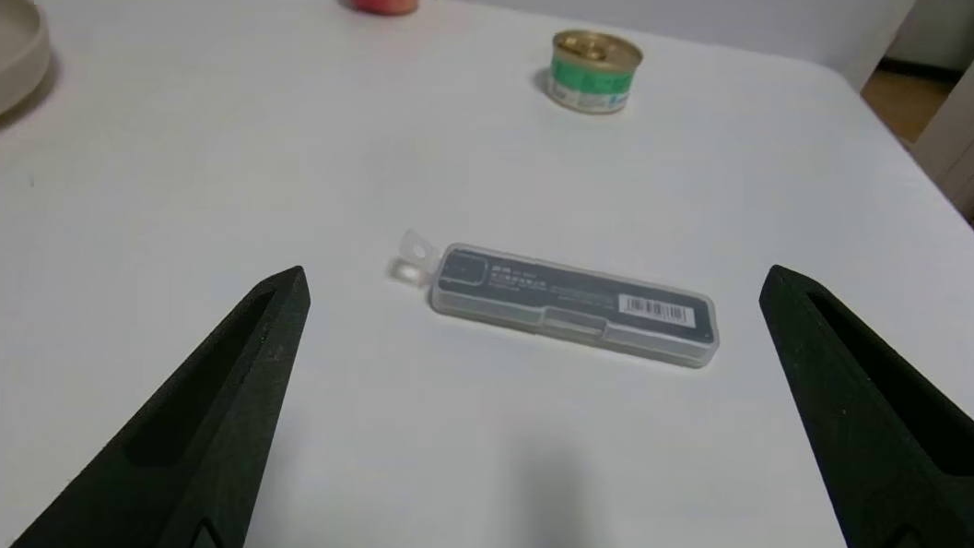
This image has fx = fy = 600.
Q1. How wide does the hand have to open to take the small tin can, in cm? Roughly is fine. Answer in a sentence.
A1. The small tin can is approximately 6 centimetres in width.

